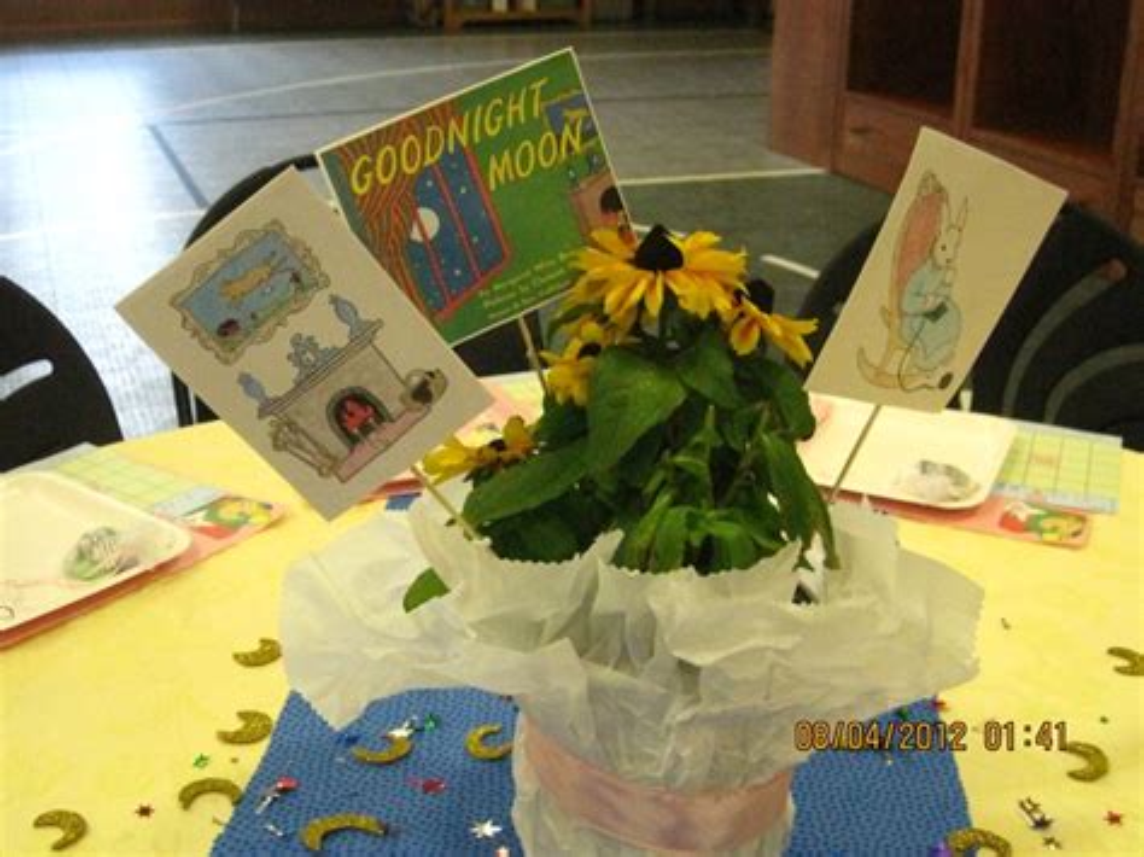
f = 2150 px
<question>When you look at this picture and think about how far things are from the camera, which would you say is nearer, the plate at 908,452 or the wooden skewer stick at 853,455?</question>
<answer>The wooden skewer stick.</answer>
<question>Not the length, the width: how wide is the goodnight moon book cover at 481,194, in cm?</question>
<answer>14.0 centimeters.</answer>
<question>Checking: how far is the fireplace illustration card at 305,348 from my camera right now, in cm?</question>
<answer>109.2 centimeters.</answer>
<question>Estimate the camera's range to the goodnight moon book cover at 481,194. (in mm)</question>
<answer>1185 millimeters.</answer>
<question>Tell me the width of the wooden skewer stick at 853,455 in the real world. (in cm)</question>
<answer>0.3 centimeters.</answer>
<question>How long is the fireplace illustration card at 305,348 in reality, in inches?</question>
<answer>6.1 inches.</answer>
